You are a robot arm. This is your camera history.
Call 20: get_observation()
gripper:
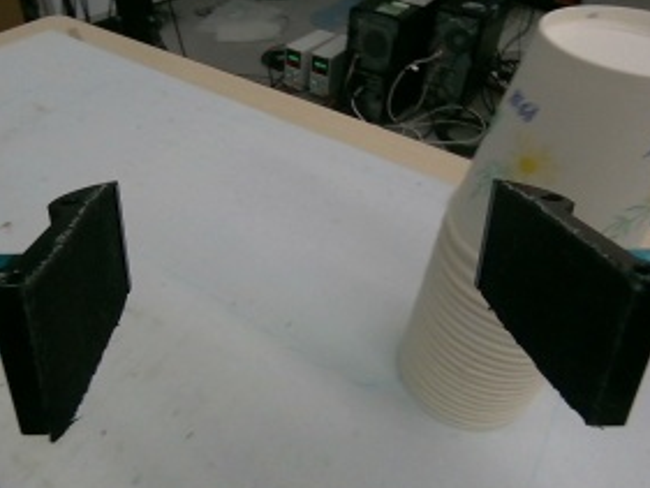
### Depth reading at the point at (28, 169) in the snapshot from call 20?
39.5 centimeters

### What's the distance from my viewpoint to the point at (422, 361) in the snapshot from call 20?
26.3 centimeters

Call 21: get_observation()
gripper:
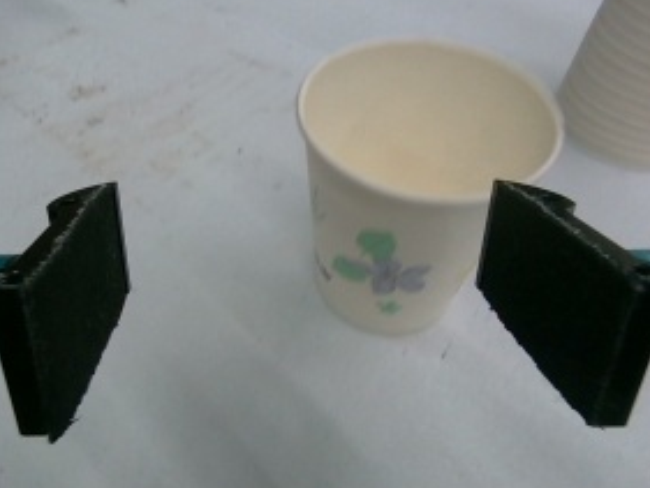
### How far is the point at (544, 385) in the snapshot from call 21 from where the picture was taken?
18.1 centimeters

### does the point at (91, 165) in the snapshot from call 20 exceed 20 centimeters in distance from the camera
Yes

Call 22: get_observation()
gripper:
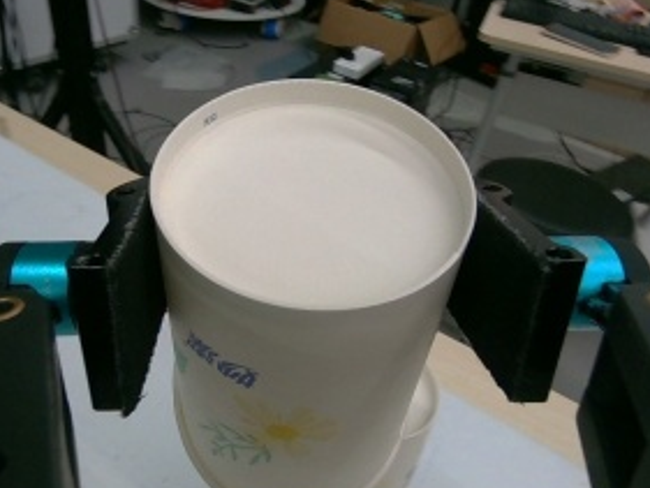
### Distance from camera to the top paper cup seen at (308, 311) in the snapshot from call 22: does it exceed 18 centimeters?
No

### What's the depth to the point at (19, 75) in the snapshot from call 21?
28.1 centimeters

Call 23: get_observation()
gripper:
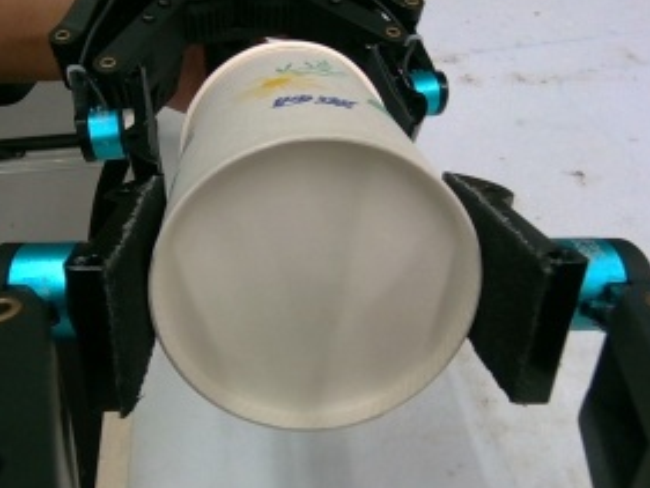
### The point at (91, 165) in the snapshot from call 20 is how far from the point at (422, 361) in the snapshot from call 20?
31.3 centimeters

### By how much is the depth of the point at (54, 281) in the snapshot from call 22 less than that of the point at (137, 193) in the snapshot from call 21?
14.8 centimeters

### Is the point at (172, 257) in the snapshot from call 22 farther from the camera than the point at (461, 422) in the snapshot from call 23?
No

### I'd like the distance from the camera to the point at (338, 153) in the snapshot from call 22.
10.5 centimeters

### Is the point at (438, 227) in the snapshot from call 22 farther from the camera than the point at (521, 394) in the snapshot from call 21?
No

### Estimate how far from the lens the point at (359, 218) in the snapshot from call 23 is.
8.0 centimeters

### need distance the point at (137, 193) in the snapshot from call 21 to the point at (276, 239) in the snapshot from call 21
7.0 centimeters

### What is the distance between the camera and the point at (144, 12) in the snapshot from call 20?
135.2 centimeters

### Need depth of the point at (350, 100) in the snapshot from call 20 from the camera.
168.5 centimeters

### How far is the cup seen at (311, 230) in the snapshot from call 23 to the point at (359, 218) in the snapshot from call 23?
0.8 centimeters

